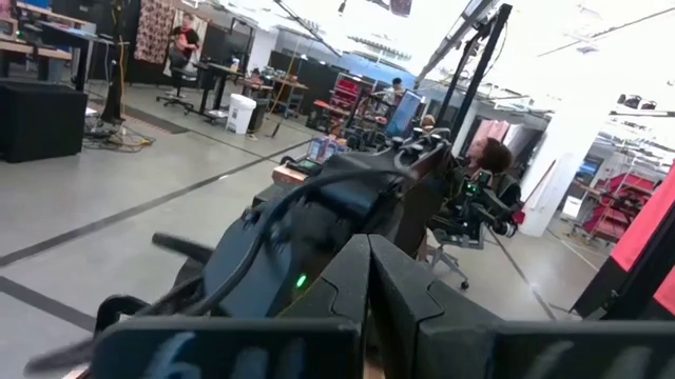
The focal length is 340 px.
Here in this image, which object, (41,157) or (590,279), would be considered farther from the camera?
(590,279)

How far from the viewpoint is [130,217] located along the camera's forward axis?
235.3 centimetres

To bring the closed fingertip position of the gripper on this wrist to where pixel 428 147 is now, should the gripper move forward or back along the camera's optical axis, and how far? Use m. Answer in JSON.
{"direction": "forward", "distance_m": 0.301}

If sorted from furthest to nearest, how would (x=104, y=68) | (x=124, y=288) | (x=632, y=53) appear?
(x=632, y=53) → (x=104, y=68) → (x=124, y=288)

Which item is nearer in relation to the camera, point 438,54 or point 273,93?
point 438,54

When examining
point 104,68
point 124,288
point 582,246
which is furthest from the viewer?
point 582,246

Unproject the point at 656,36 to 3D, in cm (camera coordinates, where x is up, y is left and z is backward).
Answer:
(174.2, -354.2, -378.4)

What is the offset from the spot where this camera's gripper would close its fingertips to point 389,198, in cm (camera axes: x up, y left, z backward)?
(1.4, -3.0, -16.1)

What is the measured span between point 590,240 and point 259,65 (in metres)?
5.96

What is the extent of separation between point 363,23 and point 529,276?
13.517 ft

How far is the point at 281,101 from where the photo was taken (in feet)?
19.08

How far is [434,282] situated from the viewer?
0.235 ft

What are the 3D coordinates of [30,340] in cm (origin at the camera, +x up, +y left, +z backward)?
(-58.6, 121.7, -133.1)

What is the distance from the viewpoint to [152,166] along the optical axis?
10.576 ft

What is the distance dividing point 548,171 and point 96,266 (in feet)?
17.25

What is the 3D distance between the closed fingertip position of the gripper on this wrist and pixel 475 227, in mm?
1705

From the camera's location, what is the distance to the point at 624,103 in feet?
15.63

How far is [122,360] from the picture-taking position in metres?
0.03

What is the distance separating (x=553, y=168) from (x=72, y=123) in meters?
5.60

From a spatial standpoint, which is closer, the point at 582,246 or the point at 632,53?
the point at 632,53

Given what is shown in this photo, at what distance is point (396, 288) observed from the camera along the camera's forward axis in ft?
0.23

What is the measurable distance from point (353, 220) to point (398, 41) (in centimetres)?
534.3

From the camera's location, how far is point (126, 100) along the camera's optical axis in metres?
5.00

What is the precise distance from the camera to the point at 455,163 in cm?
46.8

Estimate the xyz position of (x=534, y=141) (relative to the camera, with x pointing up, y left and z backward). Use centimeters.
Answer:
(72.6, -280.2, -488.1)

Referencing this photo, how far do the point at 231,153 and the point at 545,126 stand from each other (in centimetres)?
444.9

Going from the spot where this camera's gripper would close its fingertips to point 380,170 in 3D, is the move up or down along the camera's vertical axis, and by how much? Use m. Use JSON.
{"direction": "up", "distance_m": 0.037}
